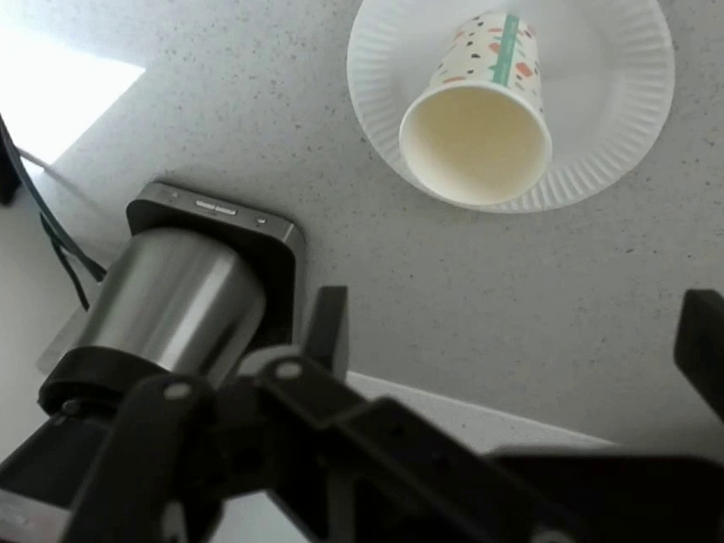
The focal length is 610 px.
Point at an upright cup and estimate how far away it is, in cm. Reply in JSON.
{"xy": [478, 119], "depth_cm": 33.2}
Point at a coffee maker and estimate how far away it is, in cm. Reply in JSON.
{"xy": [178, 292], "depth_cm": 52.9}
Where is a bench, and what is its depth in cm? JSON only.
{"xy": [525, 301], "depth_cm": 57.9}
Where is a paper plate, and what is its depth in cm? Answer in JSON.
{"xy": [383, 65], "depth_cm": 43.3}
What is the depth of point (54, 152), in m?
0.602
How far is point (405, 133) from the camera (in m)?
0.349
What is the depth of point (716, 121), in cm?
41.1
